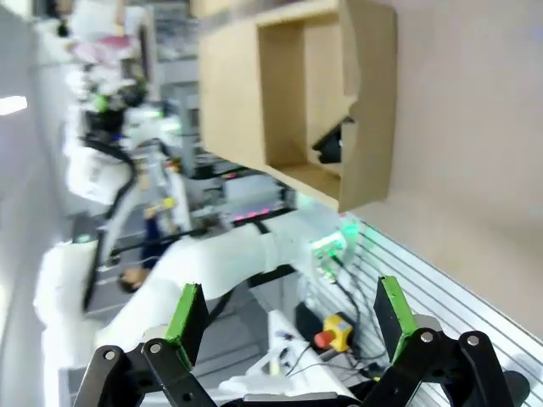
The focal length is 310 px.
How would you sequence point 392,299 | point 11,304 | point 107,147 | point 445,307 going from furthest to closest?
point 11,304 > point 107,147 > point 445,307 > point 392,299

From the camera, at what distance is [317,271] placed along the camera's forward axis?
725 millimetres

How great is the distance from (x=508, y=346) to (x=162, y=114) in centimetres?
239.3

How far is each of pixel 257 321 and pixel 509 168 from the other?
3.686 meters

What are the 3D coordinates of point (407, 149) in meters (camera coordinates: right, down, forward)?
(0.161, -0.070, 0.338)

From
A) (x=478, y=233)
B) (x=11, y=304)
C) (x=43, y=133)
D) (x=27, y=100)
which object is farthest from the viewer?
(x=43, y=133)

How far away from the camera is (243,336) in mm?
3512

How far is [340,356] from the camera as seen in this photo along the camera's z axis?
0.757 meters

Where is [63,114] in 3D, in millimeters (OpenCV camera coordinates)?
(-3571, -1629, 4283)

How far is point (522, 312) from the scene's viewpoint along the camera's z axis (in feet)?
0.767

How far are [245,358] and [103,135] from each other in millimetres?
3402

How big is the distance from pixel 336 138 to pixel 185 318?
351 millimetres

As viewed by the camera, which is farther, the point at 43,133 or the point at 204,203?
the point at 43,133

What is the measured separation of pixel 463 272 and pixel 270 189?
6.820ft

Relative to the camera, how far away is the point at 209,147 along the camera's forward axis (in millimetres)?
606

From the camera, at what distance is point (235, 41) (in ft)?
1.467

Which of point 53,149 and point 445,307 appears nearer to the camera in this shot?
point 445,307

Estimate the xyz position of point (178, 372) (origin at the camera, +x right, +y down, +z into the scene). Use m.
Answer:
(-0.029, 0.051, 0.083)

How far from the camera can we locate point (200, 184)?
2.333 meters

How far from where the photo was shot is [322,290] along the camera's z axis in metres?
0.846

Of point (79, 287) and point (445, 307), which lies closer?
point (445, 307)

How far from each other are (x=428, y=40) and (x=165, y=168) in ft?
7.868

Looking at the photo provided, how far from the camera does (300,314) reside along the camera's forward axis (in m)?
1.041
